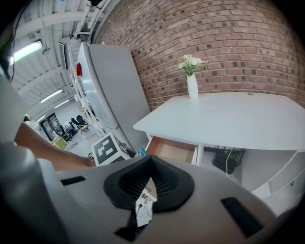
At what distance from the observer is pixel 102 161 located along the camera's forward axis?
13.3 cm

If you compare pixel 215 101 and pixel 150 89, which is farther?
pixel 150 89

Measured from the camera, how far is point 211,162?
70.4 centimetres

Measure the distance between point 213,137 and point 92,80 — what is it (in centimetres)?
78.9

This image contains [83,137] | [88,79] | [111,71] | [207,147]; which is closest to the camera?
[88,79]

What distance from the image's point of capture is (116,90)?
0.631m

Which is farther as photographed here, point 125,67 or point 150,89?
point 150,89

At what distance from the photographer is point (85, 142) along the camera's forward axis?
256.6cm

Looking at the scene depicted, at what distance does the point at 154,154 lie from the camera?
520 millimetres

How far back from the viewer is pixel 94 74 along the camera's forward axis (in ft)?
1.464

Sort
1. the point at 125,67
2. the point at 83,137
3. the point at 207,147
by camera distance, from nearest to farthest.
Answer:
the point at 125,67 < the point at 207,147 < the point at 83,137

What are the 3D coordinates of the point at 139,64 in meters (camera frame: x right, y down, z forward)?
(-0.167, -0.726, 0.800)

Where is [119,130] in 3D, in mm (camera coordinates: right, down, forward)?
(-315, 86, 682)

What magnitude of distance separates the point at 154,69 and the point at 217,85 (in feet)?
2.141

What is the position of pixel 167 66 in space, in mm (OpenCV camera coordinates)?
(150, -564, 650)

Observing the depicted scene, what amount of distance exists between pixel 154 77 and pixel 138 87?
23.0 centimetres

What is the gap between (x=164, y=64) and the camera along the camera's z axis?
2.135 ft

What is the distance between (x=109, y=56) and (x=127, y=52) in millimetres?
276

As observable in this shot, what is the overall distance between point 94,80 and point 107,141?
0.592 m

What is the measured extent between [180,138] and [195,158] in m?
0.180

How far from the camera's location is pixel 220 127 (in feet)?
0.680

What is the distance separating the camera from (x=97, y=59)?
1.418 ft

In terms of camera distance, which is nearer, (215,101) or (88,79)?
(215,101)
